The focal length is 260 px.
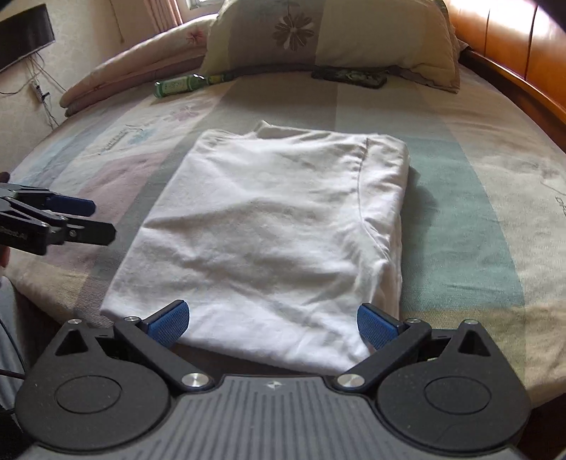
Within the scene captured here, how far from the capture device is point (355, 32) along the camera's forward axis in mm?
435

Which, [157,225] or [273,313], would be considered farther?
[157,225]

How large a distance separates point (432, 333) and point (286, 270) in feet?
0.398

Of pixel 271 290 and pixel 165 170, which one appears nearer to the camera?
pixel 271 290

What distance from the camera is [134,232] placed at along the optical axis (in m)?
0.264

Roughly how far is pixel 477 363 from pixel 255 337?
0.131 meters

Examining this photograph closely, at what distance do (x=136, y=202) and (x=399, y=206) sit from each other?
0.299m

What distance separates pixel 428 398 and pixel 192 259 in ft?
0.635

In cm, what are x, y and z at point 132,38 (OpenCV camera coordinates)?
(-147.0, -213.4, 182.4)

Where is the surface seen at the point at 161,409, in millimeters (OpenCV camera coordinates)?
(-25, 37, 47)

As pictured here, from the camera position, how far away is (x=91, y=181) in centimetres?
38.5

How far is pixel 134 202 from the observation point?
0.994ft

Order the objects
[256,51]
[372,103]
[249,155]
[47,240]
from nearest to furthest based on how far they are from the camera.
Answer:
[47,240], [249,155], [372,103], [256,51]

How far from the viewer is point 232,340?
0.163m

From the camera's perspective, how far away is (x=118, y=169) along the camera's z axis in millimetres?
383

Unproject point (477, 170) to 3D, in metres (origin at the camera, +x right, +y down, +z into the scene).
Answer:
(0.239, -0.086, 0.233)

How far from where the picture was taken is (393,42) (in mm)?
415

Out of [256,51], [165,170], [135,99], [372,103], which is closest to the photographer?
[165,170]

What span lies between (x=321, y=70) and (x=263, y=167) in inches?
16.83

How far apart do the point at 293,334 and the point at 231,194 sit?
0.138 meters

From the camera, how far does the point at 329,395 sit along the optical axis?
54mm

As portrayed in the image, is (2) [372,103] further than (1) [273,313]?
Yes

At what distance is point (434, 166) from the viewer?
24.8 centimetres
